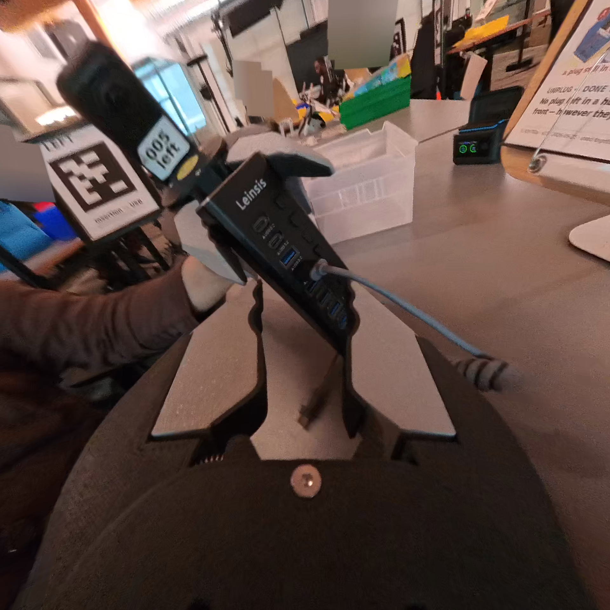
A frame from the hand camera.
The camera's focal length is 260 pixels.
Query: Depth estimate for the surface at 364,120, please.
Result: 109.1 cm
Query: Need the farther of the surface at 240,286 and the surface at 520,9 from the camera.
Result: The surface at 520,9
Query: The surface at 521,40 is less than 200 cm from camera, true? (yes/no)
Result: No
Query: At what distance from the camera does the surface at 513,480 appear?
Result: 5.4 cm
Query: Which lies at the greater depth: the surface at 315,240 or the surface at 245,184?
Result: The surface at 315,240
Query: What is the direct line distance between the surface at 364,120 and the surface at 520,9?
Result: 578.3 cm
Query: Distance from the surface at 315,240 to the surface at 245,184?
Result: 5.4 cm
